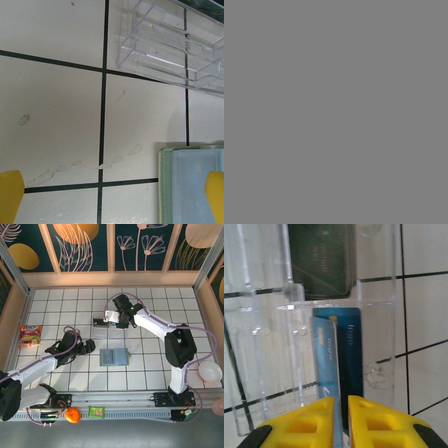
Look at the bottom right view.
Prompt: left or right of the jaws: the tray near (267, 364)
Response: Left

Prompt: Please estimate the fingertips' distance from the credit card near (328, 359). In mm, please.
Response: Roughly 26 mm

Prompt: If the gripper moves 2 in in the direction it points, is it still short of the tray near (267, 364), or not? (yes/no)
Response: Yes

